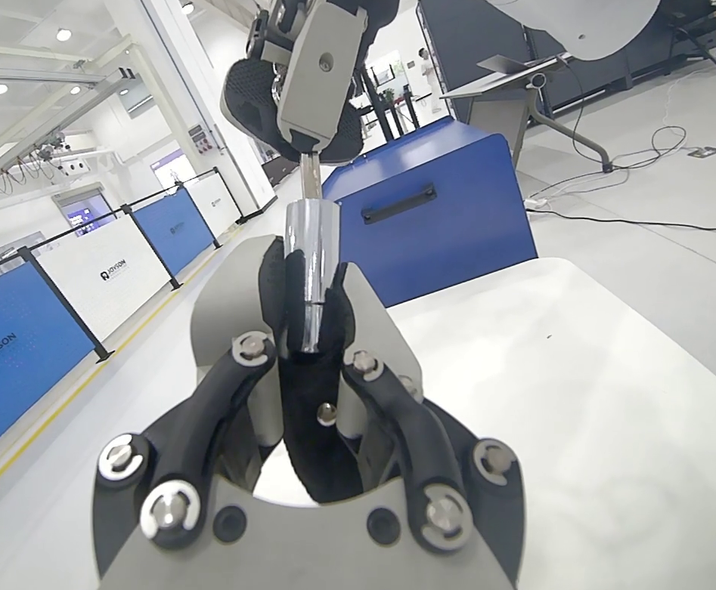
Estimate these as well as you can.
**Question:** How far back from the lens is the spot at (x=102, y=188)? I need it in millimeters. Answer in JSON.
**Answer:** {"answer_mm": 5444}

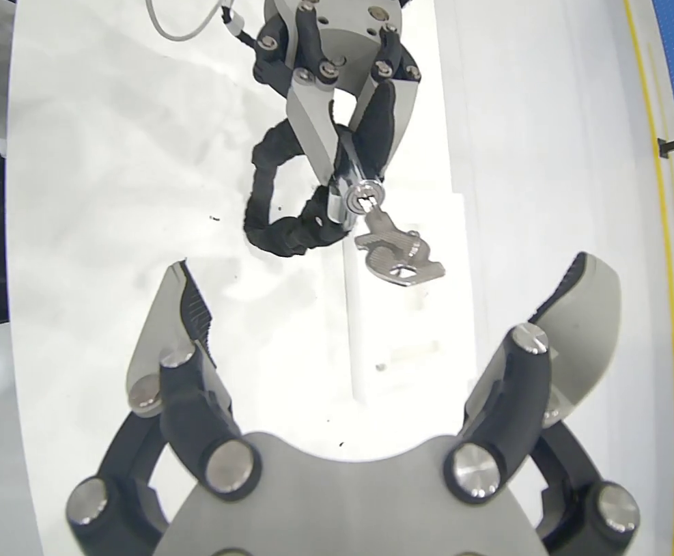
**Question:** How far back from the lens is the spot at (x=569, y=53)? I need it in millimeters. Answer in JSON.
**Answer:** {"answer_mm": 1577}

